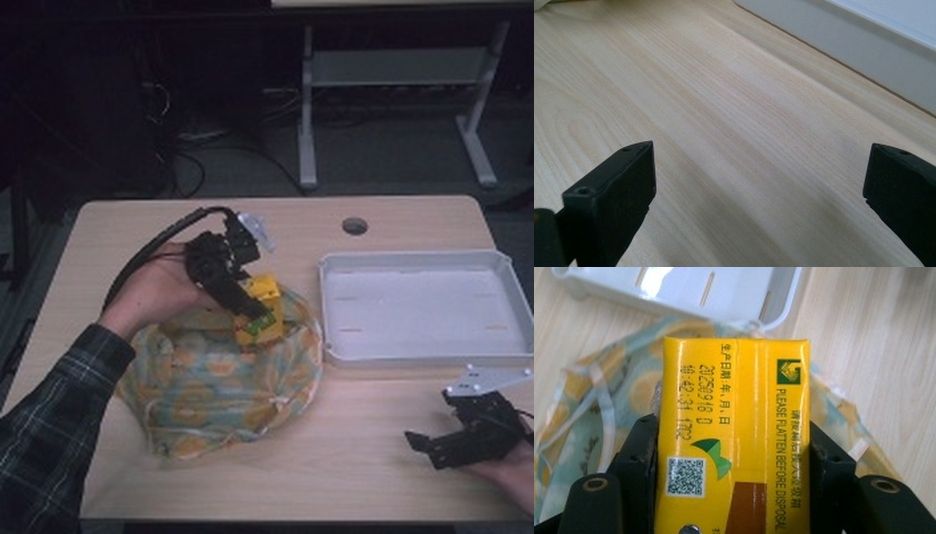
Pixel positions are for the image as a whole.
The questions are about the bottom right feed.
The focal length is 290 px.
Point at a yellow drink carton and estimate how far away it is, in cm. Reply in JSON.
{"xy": [734, 458], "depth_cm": 7.9}
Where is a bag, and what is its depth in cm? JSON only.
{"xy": [581, 417], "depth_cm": 19.5}
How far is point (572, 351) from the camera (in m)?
0.260
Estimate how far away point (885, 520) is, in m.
0.058
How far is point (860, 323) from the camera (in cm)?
26.6
